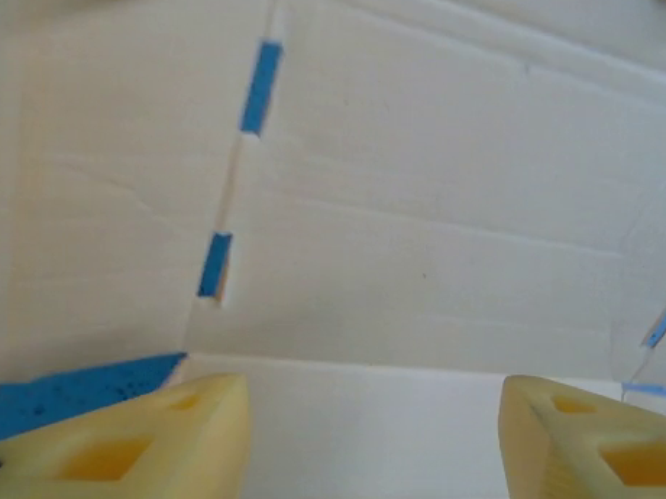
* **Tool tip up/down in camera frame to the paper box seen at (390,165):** up
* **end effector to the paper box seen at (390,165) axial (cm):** 4.8
